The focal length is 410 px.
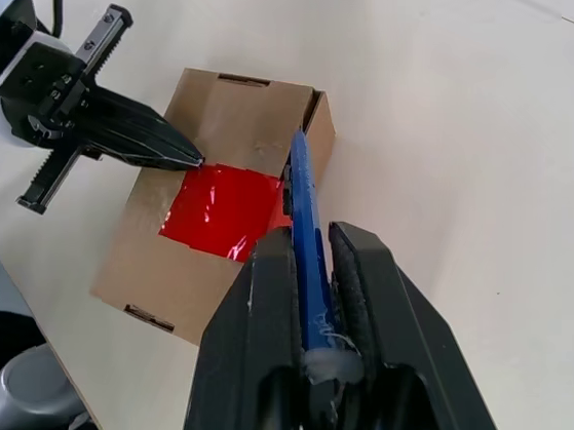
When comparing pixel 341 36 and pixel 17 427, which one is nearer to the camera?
pixel 341 36

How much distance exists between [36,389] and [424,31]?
468 millimetres

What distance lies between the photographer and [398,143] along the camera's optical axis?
25.0 centimetres

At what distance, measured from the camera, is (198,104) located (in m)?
0.226

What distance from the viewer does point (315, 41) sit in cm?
28.9

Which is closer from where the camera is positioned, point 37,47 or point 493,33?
point 37,47

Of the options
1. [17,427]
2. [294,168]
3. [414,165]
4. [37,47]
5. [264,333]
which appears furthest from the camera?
[17,427]

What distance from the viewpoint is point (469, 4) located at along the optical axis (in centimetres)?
26.3

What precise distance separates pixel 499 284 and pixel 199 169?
0.562 feet

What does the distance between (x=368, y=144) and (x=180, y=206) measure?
123 millimetres

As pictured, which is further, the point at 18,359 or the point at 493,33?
the point at 18,359

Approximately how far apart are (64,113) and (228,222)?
0.092 m

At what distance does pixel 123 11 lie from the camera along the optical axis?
217 millimetres

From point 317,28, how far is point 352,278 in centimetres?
26.6

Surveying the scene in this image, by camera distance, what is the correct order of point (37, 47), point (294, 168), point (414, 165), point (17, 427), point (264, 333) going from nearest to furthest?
point (264, 333) < point (294, 168) < point (37, 47) < point (414, 165) < point (17, 427)

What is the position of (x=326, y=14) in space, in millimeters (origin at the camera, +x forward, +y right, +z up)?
(293, 29, 149)

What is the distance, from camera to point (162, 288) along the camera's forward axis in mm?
205

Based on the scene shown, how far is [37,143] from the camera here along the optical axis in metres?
0.207

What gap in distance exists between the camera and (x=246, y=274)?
0.245 ft

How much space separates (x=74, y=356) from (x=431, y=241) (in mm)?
252

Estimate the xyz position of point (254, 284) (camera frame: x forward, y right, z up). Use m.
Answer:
(0.071, -0.006, -0.012)

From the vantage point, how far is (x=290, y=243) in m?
0.085

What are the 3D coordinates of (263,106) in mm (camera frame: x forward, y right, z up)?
(213, -13, 58)
